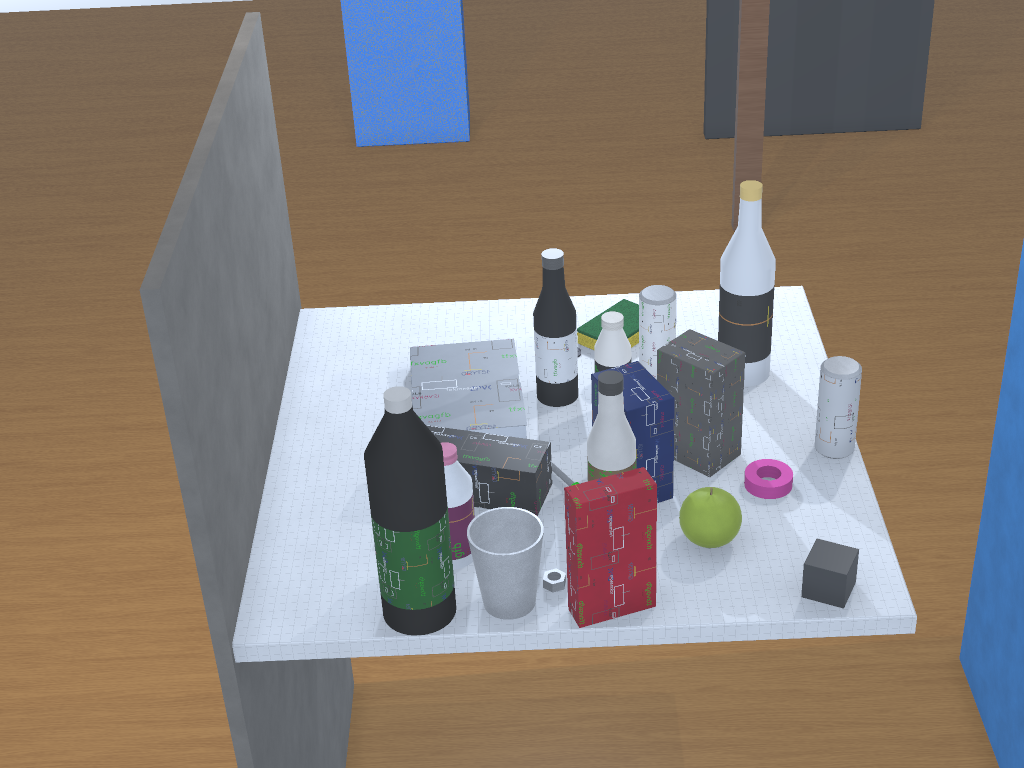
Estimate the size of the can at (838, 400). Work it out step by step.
True size ≈ 14.1 cm
Edges: (834, 458), (842, 356)
Apparent size = √((842 - 834)² + (458 - 356)²) = 102 px
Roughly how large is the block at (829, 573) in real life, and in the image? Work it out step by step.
True size ≈ 7.1 cm
Edges: (822, 602), (837, 544)
Apparent size = √((837 - 822)² + (602 - 544)²) = 60 px
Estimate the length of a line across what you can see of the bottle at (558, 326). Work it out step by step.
True size ≈ 5.8 cm
Edges: (534, 328), (576, 326)
Apparent size = √((576 - 534)² + (328 - 326)²) = 42 px
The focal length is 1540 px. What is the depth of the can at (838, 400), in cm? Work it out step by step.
Depth = focal length × true size / apparent size = 1540 × 14.1 / 102 = 212.9 cm
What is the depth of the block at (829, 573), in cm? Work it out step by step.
Depth = focal length × true size / apparent size = 1540 × 7.1 / 60 = 182.2 cm
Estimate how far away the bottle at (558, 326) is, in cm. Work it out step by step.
Depth = focal length × true size / apparent size = 1540 × 5.8 / 42 = 212.7 cm
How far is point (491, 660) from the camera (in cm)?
295.7
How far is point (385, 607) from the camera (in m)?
1.804
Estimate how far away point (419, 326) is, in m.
2.391
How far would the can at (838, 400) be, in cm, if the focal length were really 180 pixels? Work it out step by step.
Depth = focal length × true size / apparent size = 180 × 14.1 / 102 = 24.9 cm
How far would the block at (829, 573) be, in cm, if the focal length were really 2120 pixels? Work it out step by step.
Depth = focal length × true size / apparent size = 2120 × 7.1 / 60 = 250.9 cm
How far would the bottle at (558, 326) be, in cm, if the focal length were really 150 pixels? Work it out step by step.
Depth = focal length × true size / apparent size = 150 × 5.8 / 42 = 20.7 cm
